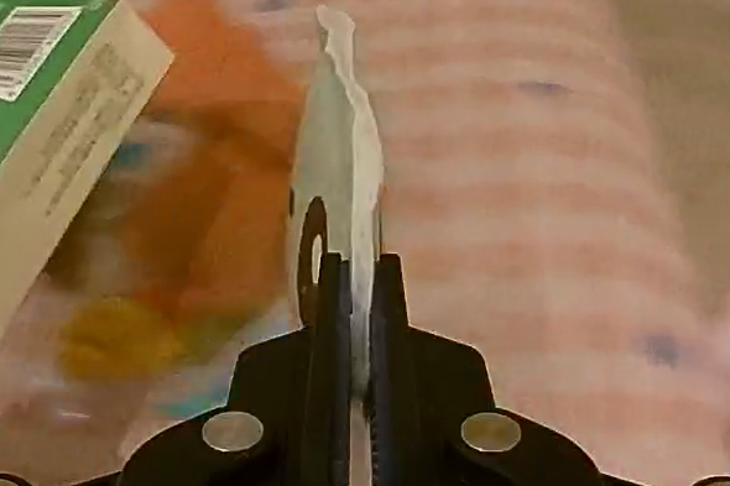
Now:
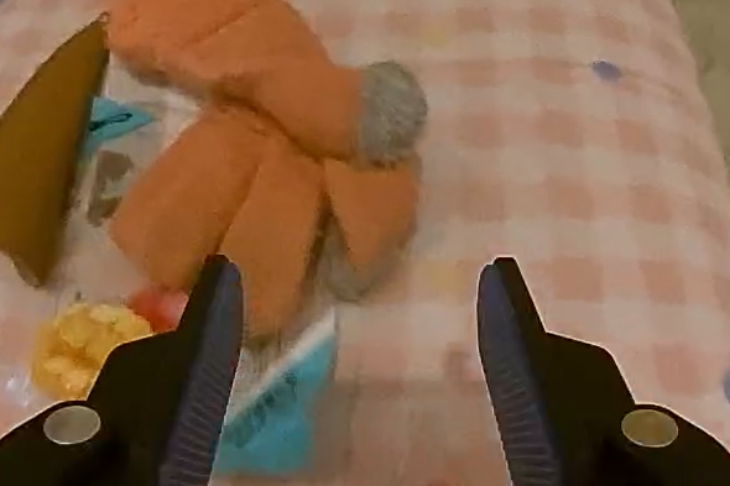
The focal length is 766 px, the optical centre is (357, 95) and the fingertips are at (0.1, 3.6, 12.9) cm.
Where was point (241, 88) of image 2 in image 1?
[224, 123]
